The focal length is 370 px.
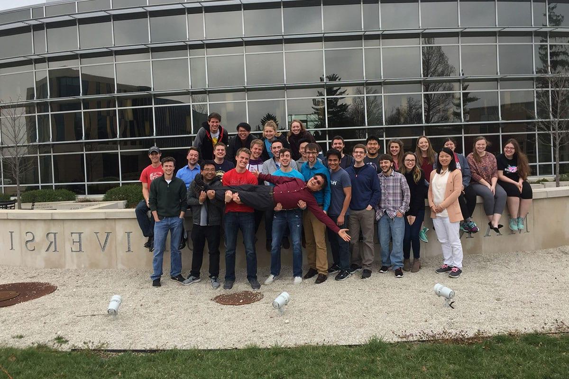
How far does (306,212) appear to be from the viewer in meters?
5.88

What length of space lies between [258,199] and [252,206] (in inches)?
5.8

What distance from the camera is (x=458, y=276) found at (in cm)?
571

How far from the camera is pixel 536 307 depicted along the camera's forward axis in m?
4.44

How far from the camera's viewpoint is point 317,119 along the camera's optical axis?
17.2 m

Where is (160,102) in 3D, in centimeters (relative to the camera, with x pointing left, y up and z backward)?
(593, 414, -1752)

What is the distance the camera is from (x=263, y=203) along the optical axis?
538 cm

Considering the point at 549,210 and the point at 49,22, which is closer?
the point at 549,210

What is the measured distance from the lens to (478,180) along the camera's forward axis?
6.53 metres

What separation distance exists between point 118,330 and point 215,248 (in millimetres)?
1869

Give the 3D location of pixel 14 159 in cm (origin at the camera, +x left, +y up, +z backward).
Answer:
(1273, 140, -1738)

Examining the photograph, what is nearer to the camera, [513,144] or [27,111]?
[513,144]

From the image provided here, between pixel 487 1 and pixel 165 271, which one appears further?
pixel 487 1

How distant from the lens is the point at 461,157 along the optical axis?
253 inches

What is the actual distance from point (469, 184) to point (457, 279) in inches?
72.6

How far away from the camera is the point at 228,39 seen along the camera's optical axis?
1697cm

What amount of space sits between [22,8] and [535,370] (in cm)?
2416

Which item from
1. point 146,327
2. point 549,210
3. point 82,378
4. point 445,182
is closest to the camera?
point 82,378

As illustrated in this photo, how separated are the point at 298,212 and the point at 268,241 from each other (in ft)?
3.32

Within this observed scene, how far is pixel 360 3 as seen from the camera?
17141 mm

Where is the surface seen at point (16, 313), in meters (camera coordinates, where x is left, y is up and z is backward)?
(3.51, -1.63, -4.83)

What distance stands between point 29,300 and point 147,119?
44.4ft

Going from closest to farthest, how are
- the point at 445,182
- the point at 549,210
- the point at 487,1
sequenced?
the point at 445,182 < the point at 549,210 < the point at 487,1
